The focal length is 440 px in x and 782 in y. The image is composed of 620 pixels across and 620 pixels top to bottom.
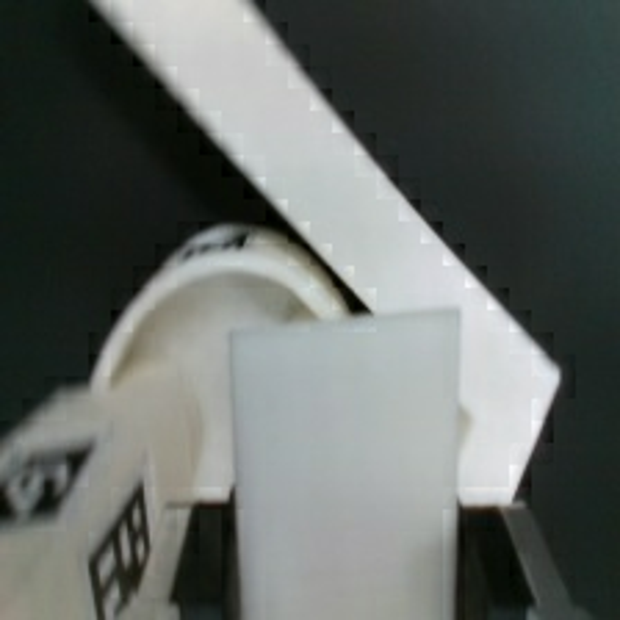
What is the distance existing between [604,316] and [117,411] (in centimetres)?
16.3

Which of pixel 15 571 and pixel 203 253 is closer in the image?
pixel 15 571

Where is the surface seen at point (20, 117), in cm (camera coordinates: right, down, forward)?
(-9.4, -3.4, 14.1)

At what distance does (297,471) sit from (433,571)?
1.10 inches

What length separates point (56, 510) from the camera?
0.08m

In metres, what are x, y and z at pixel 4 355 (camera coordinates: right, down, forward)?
(-0.107, 0.010, 0.151)

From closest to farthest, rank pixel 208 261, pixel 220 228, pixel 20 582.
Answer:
pixel 20 582 → pixel 208 261 → pixel 220 228

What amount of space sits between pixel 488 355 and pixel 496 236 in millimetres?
37

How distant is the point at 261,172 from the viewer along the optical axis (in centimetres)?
11.6

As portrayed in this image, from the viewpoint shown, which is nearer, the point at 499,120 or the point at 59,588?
the point at 59,588

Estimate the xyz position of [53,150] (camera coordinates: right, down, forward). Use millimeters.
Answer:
(-85, -28, 143)

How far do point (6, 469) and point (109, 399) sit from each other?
0.03 meters

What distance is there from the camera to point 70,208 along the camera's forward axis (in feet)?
0.48

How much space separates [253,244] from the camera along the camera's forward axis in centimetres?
12.7

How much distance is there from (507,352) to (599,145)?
0.203 ft

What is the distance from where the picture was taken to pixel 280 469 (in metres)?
0.08

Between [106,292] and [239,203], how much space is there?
1.91 inches

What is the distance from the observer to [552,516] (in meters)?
0.17

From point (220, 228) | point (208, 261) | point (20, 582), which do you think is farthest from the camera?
point (220, 228)

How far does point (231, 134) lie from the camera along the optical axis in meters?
0.11

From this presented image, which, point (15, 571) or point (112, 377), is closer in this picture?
point (15, 571)

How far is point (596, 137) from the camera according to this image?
0.493 feet

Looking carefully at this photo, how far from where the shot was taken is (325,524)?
0.08m
